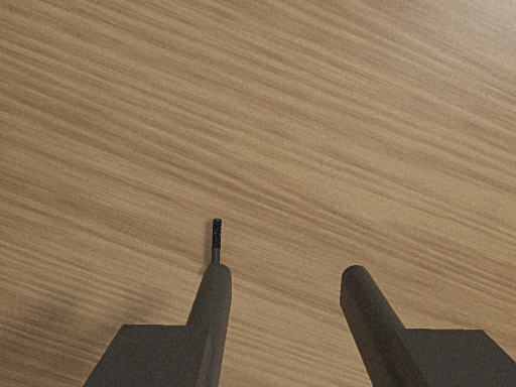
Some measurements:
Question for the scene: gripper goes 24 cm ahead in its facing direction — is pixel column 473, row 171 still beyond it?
no
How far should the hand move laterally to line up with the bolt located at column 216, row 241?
3.9 cm left, roughly.
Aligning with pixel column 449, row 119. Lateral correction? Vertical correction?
Move 10.9 cm right and 5.8 cm up to align with pixel column 449, row 119.
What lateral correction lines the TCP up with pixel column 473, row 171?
Roughly 12.9 cm right.
